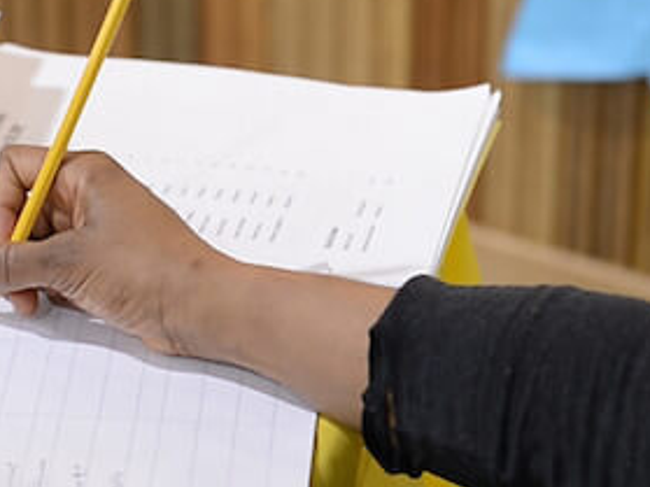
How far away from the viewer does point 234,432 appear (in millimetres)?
800

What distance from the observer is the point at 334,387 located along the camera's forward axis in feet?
2.74

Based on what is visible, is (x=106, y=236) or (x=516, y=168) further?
(x=516, y=168)

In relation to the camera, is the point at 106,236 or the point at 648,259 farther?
the point at 648,259

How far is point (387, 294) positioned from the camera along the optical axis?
0.90 metres

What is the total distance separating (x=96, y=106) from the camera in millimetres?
1114

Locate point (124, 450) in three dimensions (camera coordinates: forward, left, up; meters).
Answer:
(0.77, 0.10, -0.11)

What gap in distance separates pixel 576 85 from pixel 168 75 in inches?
38.5

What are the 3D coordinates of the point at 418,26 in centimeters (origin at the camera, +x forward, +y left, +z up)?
(216, -13, 31)

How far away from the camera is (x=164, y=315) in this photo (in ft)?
2.84

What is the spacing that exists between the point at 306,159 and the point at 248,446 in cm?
31

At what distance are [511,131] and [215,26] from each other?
1.80 feet

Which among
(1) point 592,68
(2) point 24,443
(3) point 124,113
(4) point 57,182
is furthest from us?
(1) point 592,68

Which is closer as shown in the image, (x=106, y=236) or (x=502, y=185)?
(x=106, y=236)

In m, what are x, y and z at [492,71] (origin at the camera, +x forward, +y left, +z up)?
(2.11, -0.23, 0.24)

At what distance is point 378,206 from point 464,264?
6.2 inches

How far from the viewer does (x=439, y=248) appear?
0.96m

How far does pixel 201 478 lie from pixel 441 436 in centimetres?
15

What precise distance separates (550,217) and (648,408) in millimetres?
1343

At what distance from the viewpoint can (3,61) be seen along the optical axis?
119cm

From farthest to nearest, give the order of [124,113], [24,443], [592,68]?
[592,68] > [124,113] > [24,443]

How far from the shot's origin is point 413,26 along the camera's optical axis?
2.16 meters

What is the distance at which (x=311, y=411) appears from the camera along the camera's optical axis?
828mm
